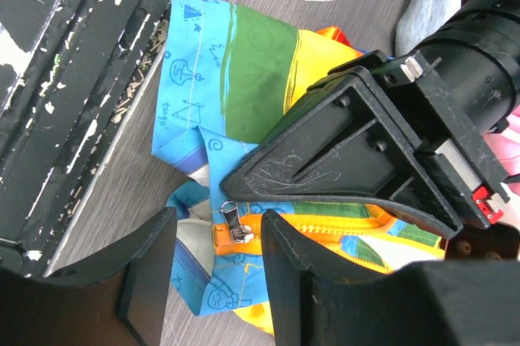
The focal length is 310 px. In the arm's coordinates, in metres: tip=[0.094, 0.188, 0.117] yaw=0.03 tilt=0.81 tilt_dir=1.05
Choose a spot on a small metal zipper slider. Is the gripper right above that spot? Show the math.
Small metal zipper slider: at (243, 236)
Where the gripper would land: (151, 174)
Error right in the picture ≈ 0.017 m
Error up in the picture ≈ -0.016 m
Picture right, in the arm's axes = (cos(yaw), sin(yaw)) = (cos(0.03), sin(0.03)) = (1.000, 0.030)
Picture up, in the arm's axes = (-sin(yaw), cos(yaw)) = (-0.030, 1.000)
Move = error right × picture right + error up × picture up = 0.017 × (1.000, 0.030) + (-0.016) × (-0.030, 1.000) = (0.017, -0.015) m
Goal = tip + move = (0.094, 0.188) + (0.017, -0.015) = (0.111, 0.173) m
Length of the move = √(0.017² + (-0.015)²) = 0.023 m
Lined up (within 0.02 m)? 0.023 ≥ 0.02, so no
